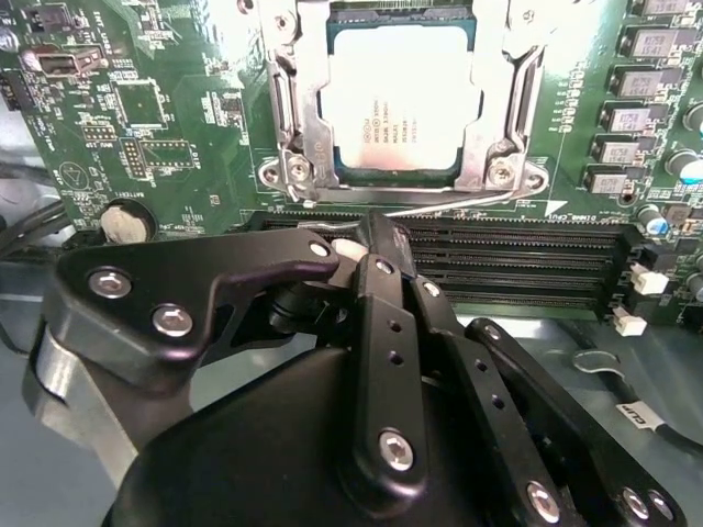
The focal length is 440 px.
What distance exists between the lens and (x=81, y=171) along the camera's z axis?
0.177m

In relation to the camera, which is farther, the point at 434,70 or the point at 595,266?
the point at 595,266

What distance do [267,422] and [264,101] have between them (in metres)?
0.117

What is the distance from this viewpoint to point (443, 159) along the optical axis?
0.144 metres

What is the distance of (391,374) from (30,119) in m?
0.175

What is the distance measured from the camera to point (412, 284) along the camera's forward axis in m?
0.122

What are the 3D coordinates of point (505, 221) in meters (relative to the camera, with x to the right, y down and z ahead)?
(0.058, -0.015, 0.162)

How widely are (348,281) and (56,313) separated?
0.065 metres

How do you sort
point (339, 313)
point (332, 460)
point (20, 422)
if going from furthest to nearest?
point (20, 422), point (339, 313), point (332, 460)

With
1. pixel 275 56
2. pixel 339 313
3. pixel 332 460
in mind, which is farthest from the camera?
pixel 275 56

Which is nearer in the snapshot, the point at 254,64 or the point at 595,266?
the point at 254,64

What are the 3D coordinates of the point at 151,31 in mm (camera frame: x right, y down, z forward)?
(-65, -76, 141)

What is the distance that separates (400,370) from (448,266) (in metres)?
0.102

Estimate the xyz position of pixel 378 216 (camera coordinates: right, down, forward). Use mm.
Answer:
(9, -15, 144)

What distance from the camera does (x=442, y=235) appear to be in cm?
16.6

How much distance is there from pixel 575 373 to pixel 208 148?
0.165m

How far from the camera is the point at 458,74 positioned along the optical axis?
5.09 inches

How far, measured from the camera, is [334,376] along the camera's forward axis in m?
0.081

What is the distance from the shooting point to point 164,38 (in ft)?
0.466

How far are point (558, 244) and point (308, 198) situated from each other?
9.6 centimetres

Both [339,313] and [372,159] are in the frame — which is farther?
[372,159]

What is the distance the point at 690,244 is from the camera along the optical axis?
0.156 metres

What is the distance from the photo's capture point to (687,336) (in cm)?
17.5
